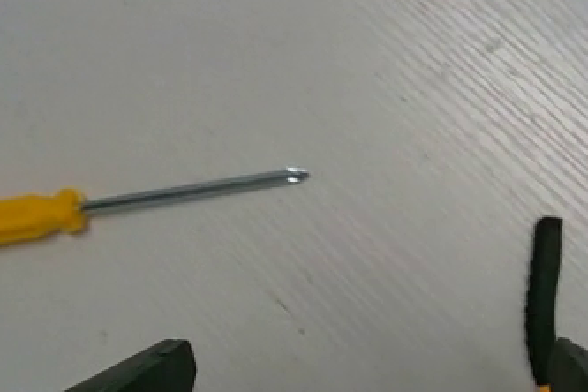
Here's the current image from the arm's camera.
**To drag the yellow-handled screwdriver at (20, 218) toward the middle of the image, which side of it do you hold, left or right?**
Right.

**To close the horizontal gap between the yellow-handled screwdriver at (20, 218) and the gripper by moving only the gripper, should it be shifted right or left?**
Left.

